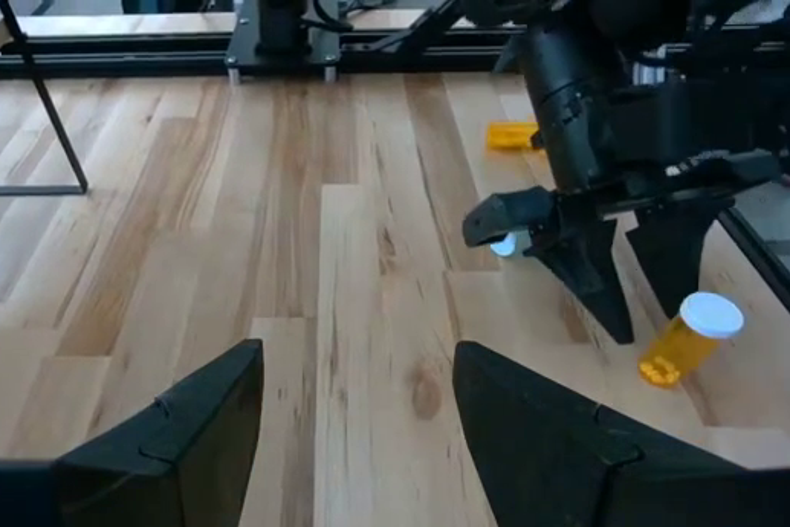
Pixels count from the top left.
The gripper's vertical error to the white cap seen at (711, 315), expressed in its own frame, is 5.0 cm down.
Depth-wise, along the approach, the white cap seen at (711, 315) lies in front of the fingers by 13.8 cm.
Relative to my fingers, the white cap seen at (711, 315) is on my right.
